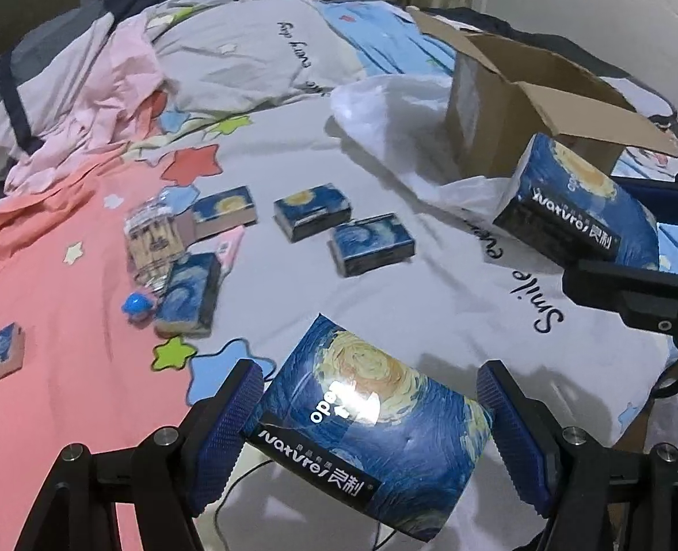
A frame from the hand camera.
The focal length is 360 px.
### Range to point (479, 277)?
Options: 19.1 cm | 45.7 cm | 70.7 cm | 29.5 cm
29.5 cm

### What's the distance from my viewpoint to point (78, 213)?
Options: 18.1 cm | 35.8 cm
35.8 cm

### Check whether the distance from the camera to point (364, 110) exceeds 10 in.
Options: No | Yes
Yes

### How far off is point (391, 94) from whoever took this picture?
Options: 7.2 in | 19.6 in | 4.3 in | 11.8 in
19.6 in

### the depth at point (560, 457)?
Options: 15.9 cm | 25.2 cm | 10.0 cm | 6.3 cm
6.3 cm

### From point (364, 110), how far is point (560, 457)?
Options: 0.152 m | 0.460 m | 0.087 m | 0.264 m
0.460 m

